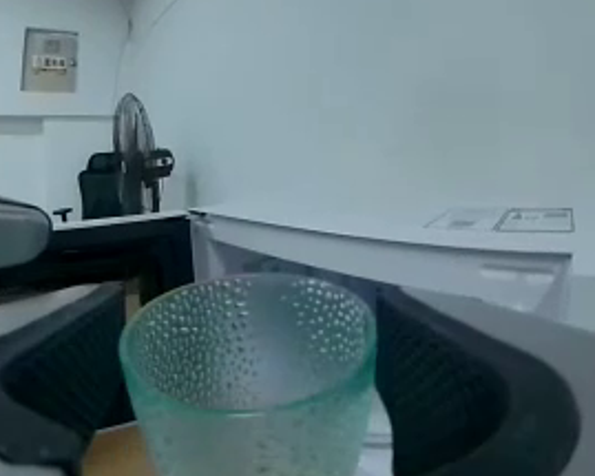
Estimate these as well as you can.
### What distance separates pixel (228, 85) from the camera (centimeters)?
139.2 cm

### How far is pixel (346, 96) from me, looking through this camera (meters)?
0.969 m

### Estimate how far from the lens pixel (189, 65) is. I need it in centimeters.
163.5 cm

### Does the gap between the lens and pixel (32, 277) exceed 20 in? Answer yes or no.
no

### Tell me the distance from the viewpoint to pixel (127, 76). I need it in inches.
93.3 in

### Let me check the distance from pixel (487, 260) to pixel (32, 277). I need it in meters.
0.369 m

